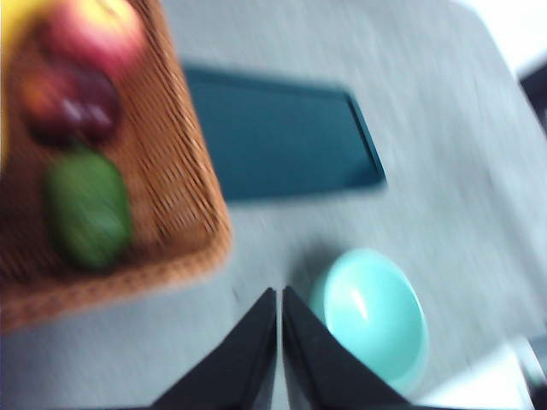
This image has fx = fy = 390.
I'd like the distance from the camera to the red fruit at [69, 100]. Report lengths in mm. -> I'd say 259 millimetres.
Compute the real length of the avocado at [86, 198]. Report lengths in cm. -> 8.4 centimetres, roughly.
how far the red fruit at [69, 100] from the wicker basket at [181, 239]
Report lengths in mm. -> approx 124 millimetres
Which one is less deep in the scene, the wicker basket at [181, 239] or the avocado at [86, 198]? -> The avocado is nearer.
